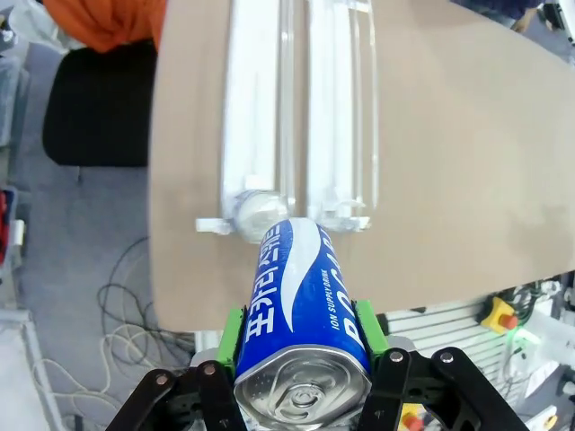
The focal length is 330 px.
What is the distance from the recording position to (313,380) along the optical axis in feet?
0.319

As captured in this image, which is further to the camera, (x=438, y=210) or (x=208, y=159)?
(x=438, y=210)

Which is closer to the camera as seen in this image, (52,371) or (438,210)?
(438,210)

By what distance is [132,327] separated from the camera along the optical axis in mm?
1246

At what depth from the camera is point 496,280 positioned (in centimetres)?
56.0

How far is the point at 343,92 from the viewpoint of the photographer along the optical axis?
17.83 inches

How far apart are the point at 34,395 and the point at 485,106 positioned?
1.993 metres

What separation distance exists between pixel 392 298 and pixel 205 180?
1.126 feet

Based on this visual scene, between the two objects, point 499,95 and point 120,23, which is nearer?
point 499,95

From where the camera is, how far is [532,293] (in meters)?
0.756

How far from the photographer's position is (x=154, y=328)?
1269 mm

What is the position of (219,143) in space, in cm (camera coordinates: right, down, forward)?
(-9.2, -10.4, 42.4)

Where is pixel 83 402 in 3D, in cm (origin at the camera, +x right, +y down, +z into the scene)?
(-100.2, 89.2, 119.4)

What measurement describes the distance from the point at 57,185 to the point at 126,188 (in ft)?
1.098

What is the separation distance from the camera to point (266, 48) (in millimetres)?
420

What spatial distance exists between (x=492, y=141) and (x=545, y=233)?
28.0 cm

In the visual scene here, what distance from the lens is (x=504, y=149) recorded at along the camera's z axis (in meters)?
0.540

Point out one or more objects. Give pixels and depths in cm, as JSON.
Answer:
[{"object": "blue can", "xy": [301, 297], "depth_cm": 11.6}]
